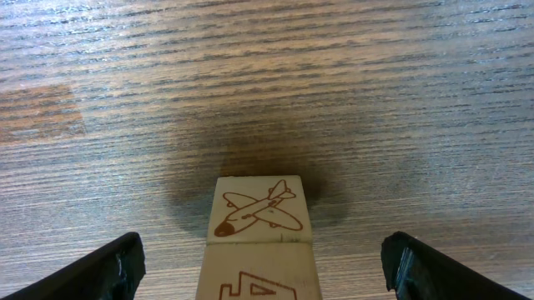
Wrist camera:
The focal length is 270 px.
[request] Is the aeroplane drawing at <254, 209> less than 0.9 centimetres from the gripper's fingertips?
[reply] No
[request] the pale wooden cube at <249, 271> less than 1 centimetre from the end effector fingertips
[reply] No
